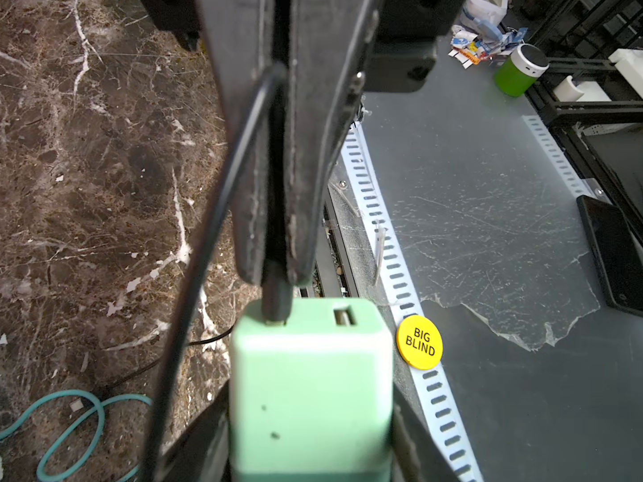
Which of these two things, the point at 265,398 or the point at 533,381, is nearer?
the point at 265,398

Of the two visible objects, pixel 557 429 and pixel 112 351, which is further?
pixel 557 429

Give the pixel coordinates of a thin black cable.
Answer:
(204, 250)

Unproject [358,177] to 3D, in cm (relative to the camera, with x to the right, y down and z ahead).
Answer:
(4.8, -8.0, 39.6)

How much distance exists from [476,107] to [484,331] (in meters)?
0.361

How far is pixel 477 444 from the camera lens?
309 mm

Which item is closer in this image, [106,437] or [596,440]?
[106,437]

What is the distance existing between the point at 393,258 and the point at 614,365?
0.296m

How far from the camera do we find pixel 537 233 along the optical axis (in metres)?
0.442

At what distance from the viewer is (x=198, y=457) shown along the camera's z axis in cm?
6.7

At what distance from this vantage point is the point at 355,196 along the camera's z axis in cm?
38.3

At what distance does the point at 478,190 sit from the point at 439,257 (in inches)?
5.30

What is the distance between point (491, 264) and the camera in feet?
1.308

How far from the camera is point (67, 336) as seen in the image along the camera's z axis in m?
0.255

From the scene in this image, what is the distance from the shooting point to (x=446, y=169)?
1.455ft

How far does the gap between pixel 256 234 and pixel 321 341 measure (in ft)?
0.089

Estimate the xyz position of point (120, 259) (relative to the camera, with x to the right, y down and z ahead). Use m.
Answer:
(-0.197, 0.016, 0.288)

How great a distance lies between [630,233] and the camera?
0.486 metres

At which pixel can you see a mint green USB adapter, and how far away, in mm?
(311, 393), 71 mm
